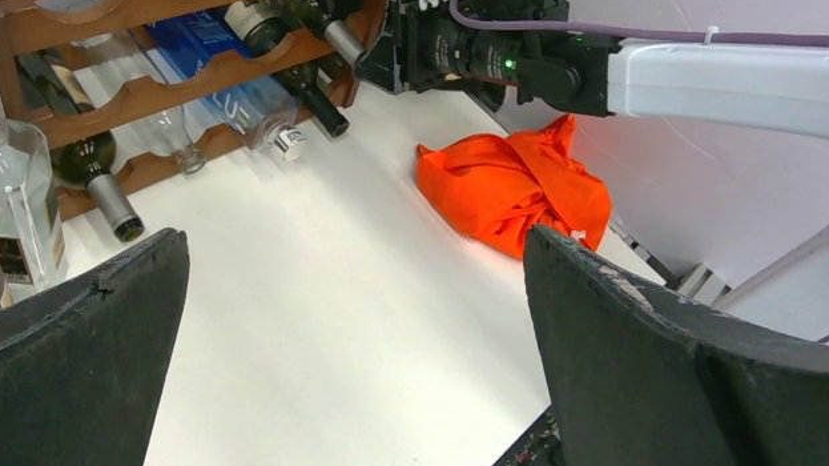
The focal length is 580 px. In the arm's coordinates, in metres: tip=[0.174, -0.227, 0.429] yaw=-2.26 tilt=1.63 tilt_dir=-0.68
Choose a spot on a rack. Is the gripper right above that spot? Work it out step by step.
Rack: at (17, 27)
Where the gripper would land: below the picture
Gap right in the picture ≈ -0.203 m
Gap up in the picture ≈ 0.264 m
Picture right, in the arm's axes = (cos(yaw), sin(yaw)) = (cos(-2.26), sin(-2.26)) = (-0.636, -0.772)
Picture up, in the arm's axes = (-sin(yaw), cos(yaw)) = (0.772, -0.636)
Move = gap right · picture right + gap up · picture up = -0.203 · (-0.636, -0.772) + 0.264 · (0.772, -0.636) = (0.333, -0.011) m
Target = tip + move = (0.174, -0.227) + (0.333, -0.011) = (0.507, -0.238) m
Length of the move = √(0.333² + (-0.011)²) = 0.333 m
Lined up (within 0.02 m)? 0.333 ≥ 0.02, so no
